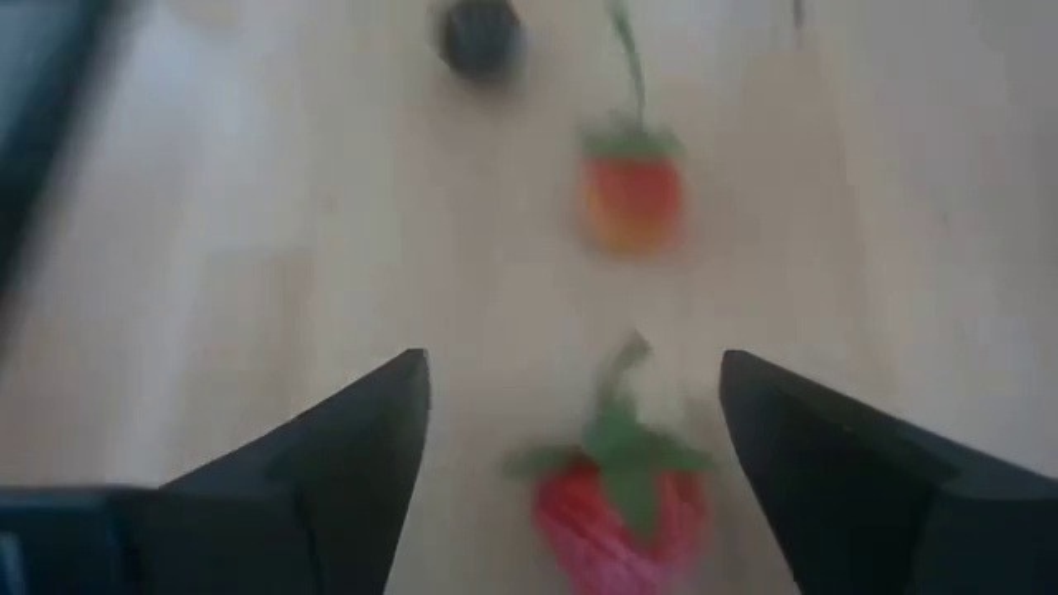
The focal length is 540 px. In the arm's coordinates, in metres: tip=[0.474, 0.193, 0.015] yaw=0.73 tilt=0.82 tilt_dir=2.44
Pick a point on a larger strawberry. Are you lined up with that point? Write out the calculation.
Larger strawberry: pixel (620, 495)
Going straight down, the gripper lands at: (584, 406)
Gap right in the image ≈ 0.007 m
Gap up in the image ≈ -0.021 m
Image right, in the arm's axes = (cos(yaw), sin(yaw)) = (cos(0.73), sin(0.73)) = (0.745, 0.667)
Image up, in the arm's axes = (-sin(yaw), cos(yaw)) = (-0.667, 0.745)
Move = gap right · image right + gap up · image up = 0.007 · (0.745, 0.667) + (-0.021) · (-0.667, 0.745) = (0.019, -0.011) m
New position = tip + move = (0.474, 0.193) + (0.019, -0.011) = (0.493, 0.182) m
Length of the move = √(0.019² + (-0.011)²) = 0.022 m
Lined up (within 0.02 m)? 0.022 ≥ 0.02, so no
